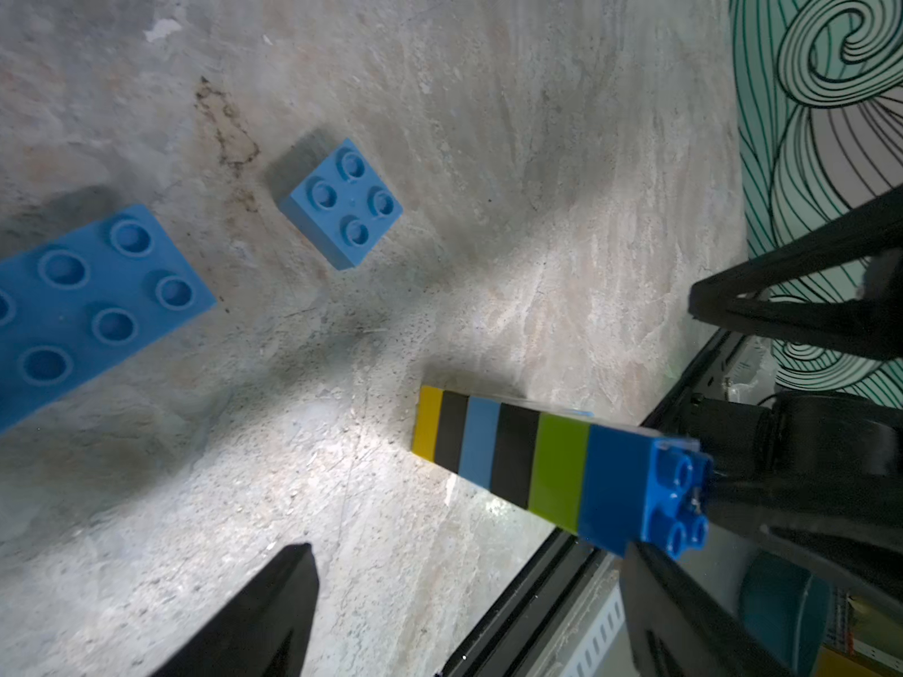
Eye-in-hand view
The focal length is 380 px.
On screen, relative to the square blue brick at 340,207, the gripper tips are lower.
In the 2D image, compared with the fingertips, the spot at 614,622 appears lower.
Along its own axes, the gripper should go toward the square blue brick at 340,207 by 47 mm to the left and 67 mm up.
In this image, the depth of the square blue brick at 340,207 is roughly 140 mm.
